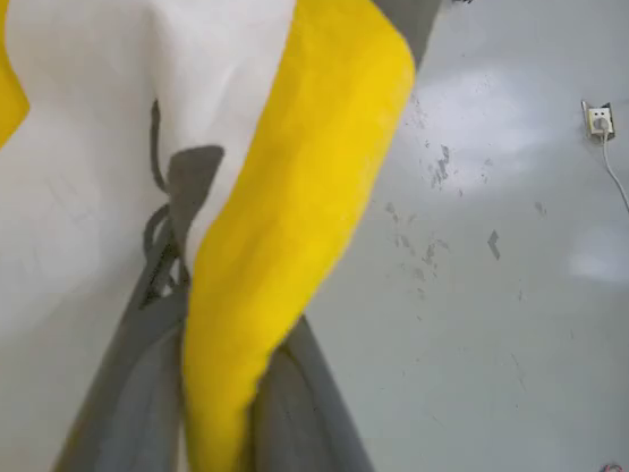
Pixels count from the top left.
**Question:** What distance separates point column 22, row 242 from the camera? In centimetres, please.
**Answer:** 10.1 cm

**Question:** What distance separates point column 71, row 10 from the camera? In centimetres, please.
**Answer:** 10.5 cm

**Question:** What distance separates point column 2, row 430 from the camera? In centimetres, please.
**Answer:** 10.7 cm

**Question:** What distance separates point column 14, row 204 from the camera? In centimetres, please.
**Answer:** 10.3 cm

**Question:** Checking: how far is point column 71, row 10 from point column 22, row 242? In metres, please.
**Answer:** 0.049 m

